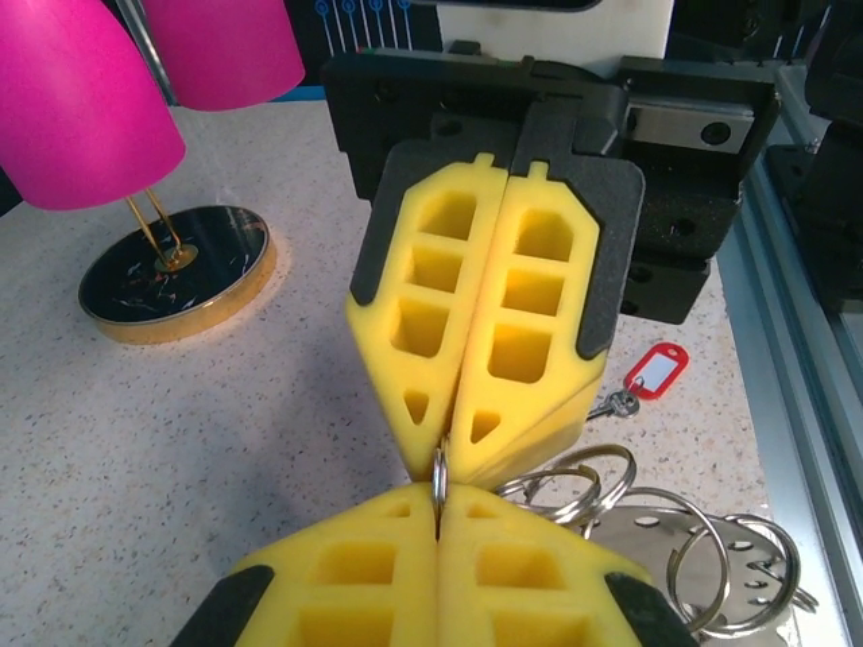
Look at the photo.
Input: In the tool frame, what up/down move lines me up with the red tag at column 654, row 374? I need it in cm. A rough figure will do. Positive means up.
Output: -9
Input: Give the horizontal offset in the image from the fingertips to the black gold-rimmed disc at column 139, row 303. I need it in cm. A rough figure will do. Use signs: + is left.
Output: 23
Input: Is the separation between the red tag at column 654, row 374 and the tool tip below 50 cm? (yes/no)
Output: yes
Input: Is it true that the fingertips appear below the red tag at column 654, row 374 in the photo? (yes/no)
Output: yes
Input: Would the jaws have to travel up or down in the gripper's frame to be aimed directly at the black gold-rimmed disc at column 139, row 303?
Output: down
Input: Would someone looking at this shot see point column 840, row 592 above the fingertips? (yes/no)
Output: no
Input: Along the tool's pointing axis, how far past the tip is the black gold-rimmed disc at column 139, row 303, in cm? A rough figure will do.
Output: 28
